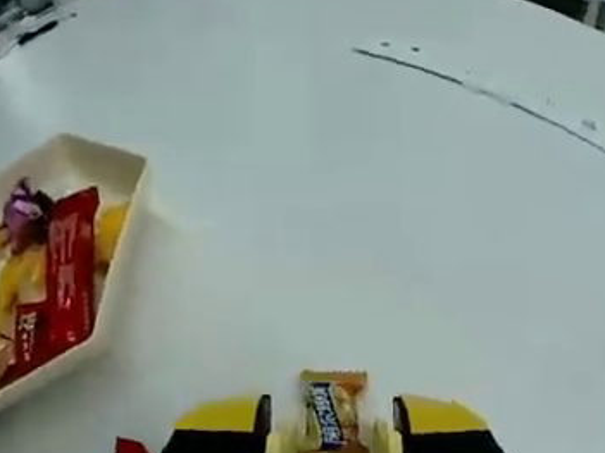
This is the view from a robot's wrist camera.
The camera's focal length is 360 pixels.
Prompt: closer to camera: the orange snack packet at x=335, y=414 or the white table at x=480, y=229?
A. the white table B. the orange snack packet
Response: B. the orange snack packet

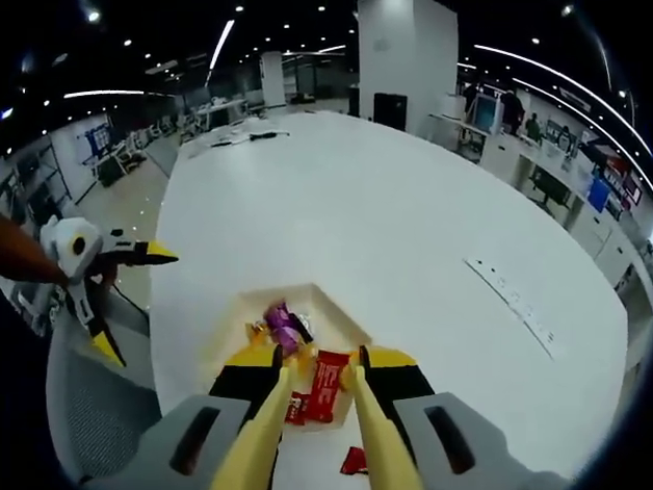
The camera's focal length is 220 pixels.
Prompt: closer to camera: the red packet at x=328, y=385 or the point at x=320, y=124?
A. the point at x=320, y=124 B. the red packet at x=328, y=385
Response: B. the red packet at x=328, y=385

